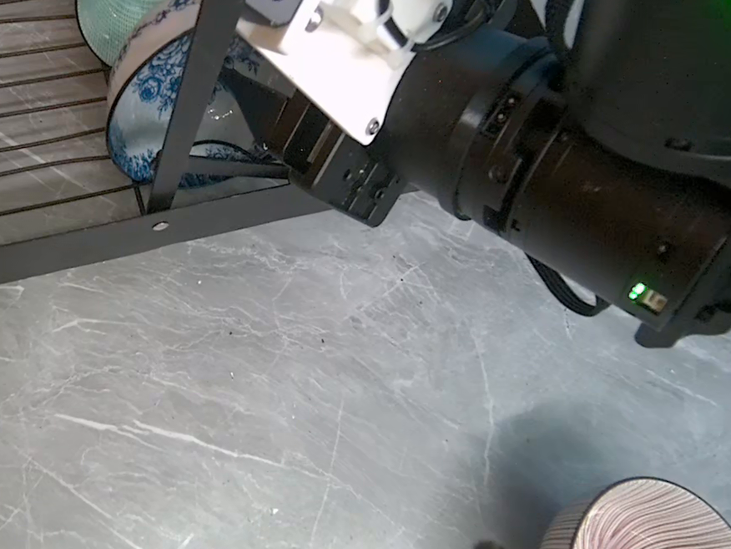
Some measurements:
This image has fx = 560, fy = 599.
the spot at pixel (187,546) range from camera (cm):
27.8
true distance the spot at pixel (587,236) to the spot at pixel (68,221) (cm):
24.5
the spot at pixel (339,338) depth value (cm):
34.6
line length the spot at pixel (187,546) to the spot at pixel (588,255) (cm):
22.1
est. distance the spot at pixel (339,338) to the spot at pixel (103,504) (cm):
15.8
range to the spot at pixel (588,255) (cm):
19.2
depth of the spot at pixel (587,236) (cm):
18.9
